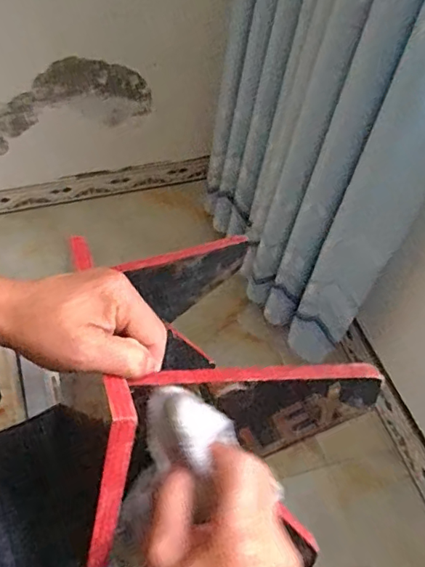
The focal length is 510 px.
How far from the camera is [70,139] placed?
1139 millimetres

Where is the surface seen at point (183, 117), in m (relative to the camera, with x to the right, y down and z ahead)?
(-0.070, -0.398, 1.187)

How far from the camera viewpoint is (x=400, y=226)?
0.753 m

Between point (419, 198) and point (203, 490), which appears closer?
point (203, 490)

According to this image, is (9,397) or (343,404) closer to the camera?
(343,404)

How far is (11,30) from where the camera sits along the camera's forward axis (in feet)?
2.817

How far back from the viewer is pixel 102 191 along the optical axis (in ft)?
4.265

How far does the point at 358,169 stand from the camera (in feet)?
2.429

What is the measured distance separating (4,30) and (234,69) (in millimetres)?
432

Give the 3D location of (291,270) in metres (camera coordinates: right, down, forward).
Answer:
(0.145, -0.027, 0.974)

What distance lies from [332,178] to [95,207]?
2.317 feet

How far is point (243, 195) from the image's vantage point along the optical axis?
109.1 centimetres

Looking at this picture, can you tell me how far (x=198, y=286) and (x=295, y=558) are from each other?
0.284 meters

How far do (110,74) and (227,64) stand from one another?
0.810 feet

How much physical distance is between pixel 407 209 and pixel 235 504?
53.7cm

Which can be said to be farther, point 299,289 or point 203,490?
point 299,289

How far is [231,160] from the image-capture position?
1.086m

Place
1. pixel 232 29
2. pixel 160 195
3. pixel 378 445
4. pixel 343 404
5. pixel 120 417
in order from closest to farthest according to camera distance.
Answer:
1. pixel 120 417
2. pixel 343 404
3. pixel 232 29
4. pixel 378 445
5. pixel 160 195

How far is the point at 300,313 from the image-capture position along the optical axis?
1025 millimetres

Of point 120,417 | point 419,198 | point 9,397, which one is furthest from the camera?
point 419,198

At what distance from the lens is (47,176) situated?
1203 millimetres

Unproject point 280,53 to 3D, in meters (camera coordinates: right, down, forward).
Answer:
(0.114, -0.390, 0.853)
